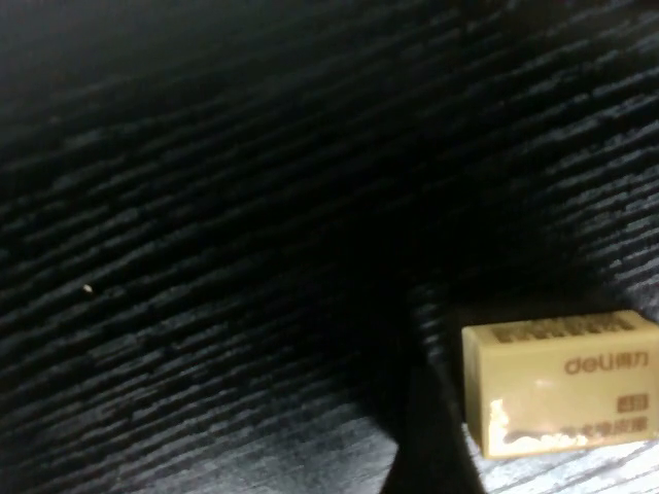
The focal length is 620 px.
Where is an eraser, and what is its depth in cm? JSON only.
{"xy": [554, 383], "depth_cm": 10.7}
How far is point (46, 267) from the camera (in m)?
0.11
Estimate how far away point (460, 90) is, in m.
0.10
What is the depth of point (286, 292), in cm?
11.1
